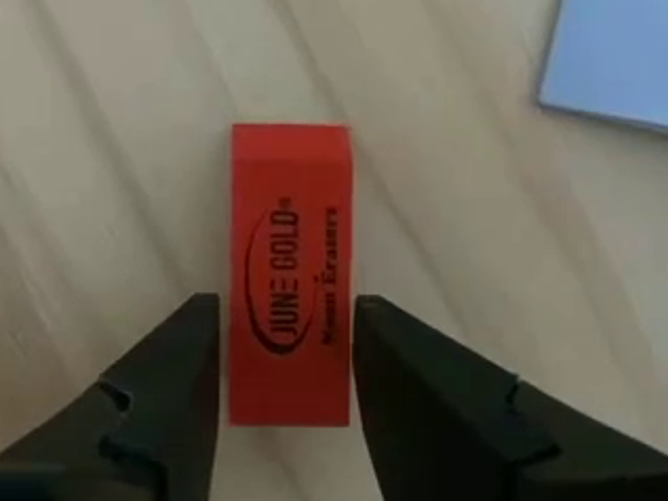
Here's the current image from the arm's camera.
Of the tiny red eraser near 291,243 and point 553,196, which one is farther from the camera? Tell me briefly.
Comparing the tiny red eraser near 291,243 and point 553,196, the more distant object is point 553,196.
